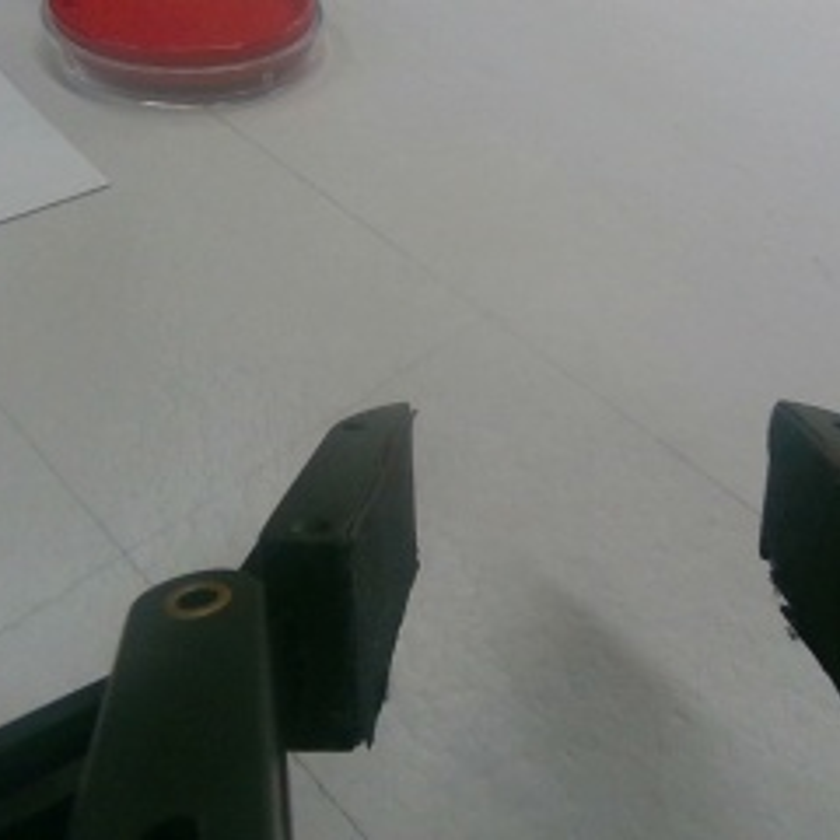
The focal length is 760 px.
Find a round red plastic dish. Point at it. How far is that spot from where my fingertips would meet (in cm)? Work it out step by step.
Where the fingertips would meet: pixel (583, 463), depth ≈ 11.2 cm
Round red plastic dish: pixel (155, 50), depth ≈ 21.0 cm
Ahead = object depth - fingertip depth = 21.0 - 11.2 = 9.8 cm
Right of the fingertips ≈ -11.1 cm
Down from the fingertips ≈ -10.9 cm
Distance = √(ahead² + right² + down²) = √(9.8² + (-11.1)² + (-10.9)²) = 18.4 cm
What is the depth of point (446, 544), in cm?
14.2
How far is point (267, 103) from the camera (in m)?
0.226
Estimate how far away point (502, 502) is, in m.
0.149
